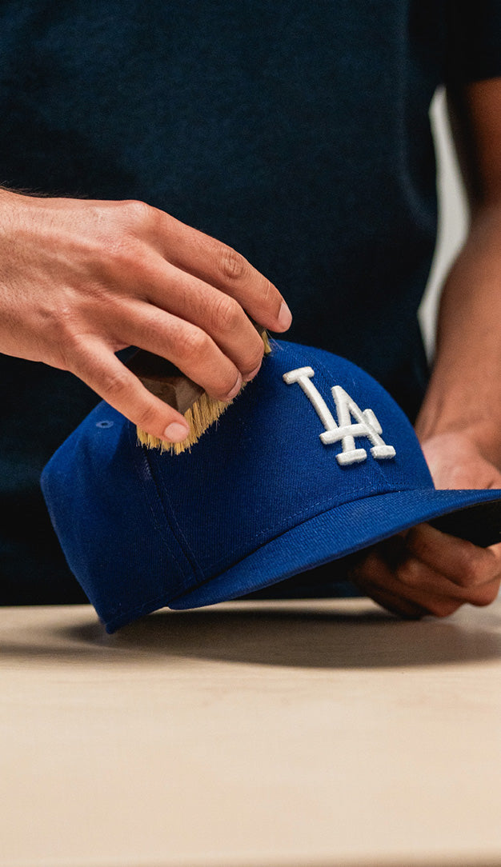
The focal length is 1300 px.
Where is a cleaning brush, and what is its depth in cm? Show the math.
Pixel: (179, 396)
Edges: (132, 357), (210, 424)
Span in pixels = √((210 − 132)² + (424 − 357)²) = 103 px
Real span ≈ 4.9 cm
Depth = focal length × real span / span in pixels = 1300 × 4.9 / 103 = 61.8 cm
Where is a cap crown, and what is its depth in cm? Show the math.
Pixel: (226, 477)
Edges: (63, 543), (400, 411)
Span in pixels = √((400 − 63)² + (543 − 411)²) = 362 px
Real span ≈ 18.1 cm
Depth = focal length × real span / span in pixels = 1300 × 18.1 / 362 = 65.0 cm
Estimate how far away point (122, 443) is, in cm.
67.4
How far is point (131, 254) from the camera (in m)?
0.597
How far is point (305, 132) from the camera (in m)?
0.894
